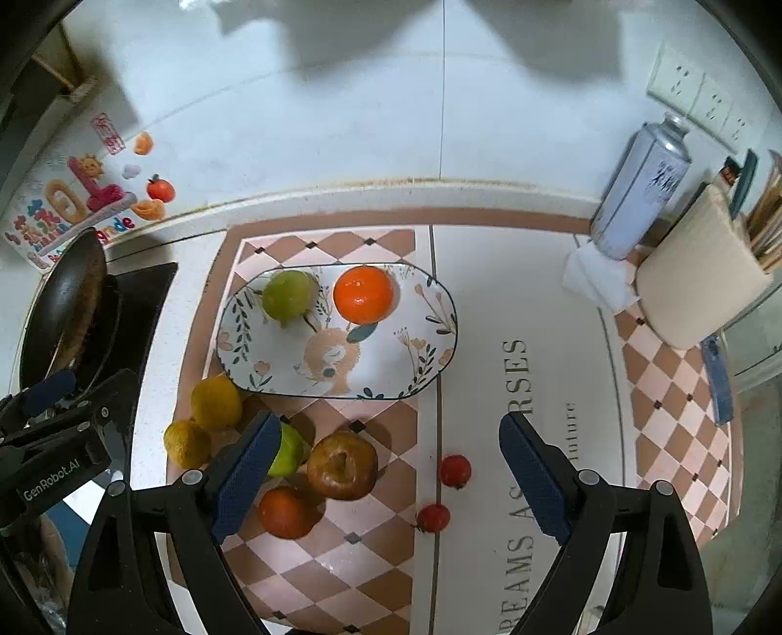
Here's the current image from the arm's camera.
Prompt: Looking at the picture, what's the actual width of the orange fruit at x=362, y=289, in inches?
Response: That'd be about 2.4 inches.

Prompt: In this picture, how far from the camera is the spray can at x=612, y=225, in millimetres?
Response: Its depth is about 321 millimetres.

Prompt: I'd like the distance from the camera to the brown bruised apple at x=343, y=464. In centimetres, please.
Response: Looks like 23.3 centimetres.

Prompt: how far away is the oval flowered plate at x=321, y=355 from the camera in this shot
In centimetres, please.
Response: About 32.4 centimetres from the camera.

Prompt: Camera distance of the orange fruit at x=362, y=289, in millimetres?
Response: 298 millimetres from the camera.

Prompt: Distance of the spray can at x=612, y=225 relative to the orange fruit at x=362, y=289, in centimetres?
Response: It comes to 35.9 centimetres.

